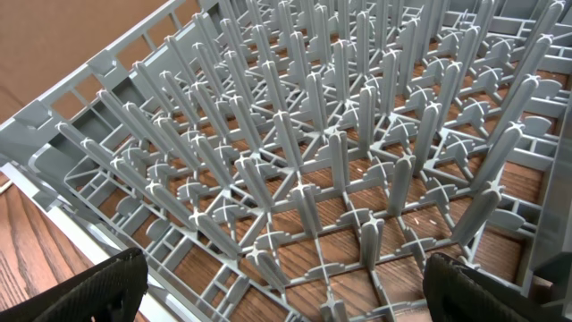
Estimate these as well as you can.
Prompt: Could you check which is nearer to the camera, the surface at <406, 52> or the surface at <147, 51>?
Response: the surface at <406, 52>

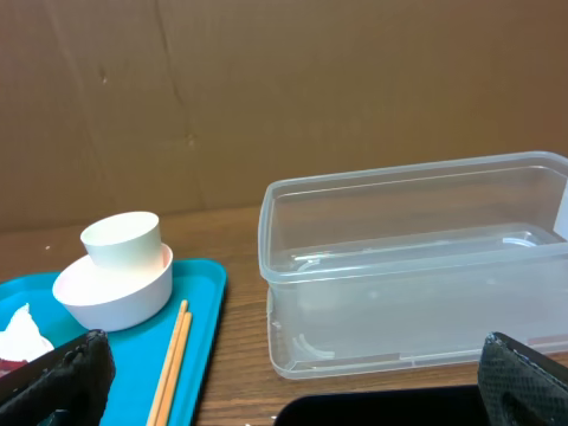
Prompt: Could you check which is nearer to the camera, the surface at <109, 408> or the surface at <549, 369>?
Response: the surface at <549, 369>

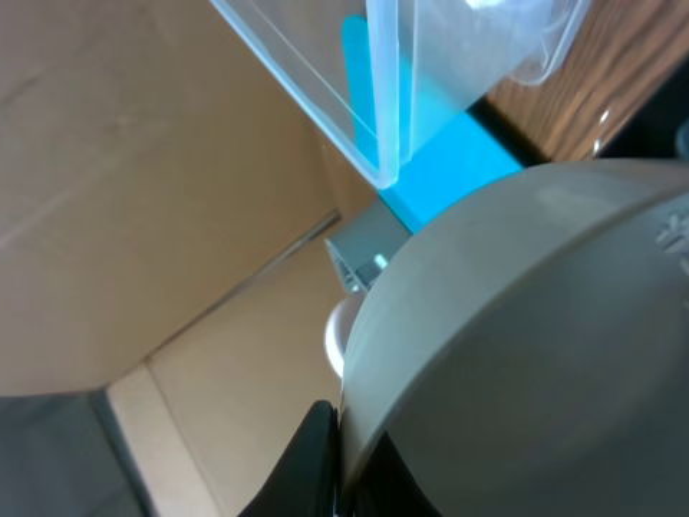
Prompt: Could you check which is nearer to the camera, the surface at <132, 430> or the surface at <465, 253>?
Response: the surface at <465, 253>

